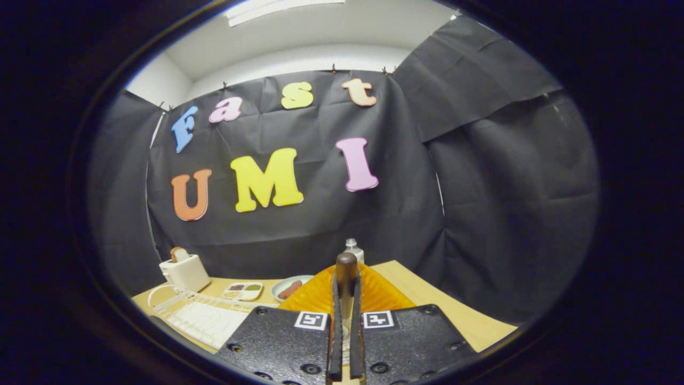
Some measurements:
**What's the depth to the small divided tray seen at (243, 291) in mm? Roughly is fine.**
464

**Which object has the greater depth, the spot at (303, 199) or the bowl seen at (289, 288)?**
spot at (303, 199)

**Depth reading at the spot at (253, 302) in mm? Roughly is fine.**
391

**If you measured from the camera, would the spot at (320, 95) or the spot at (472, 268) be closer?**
spot at (472, 268)

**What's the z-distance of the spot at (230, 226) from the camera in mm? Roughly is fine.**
679

